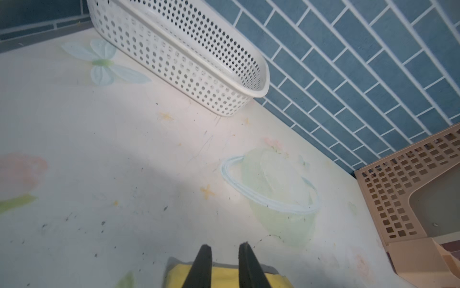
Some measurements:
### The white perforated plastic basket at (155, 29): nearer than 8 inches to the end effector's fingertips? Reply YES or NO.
NO

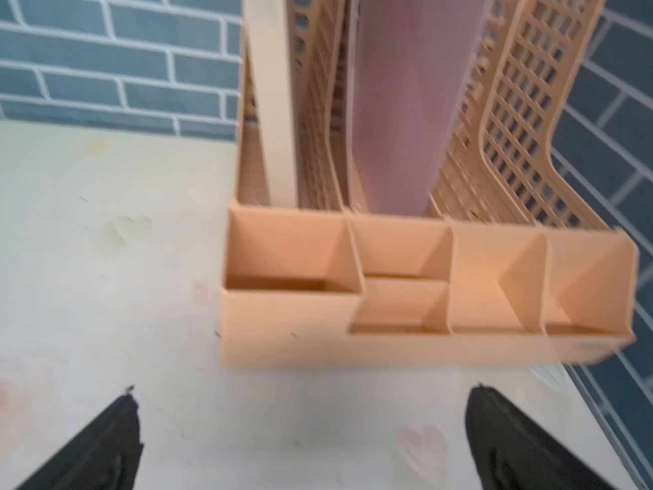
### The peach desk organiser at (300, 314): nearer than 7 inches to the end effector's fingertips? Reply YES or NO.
YES

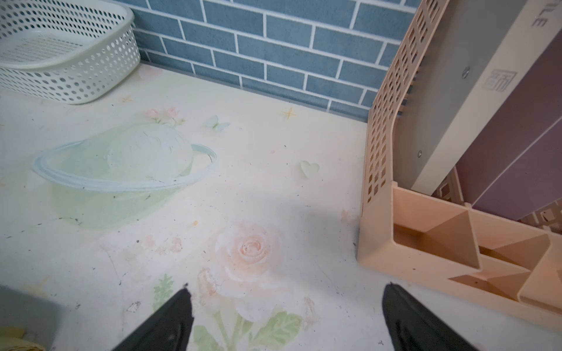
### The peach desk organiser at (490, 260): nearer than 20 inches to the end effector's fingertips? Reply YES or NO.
YES

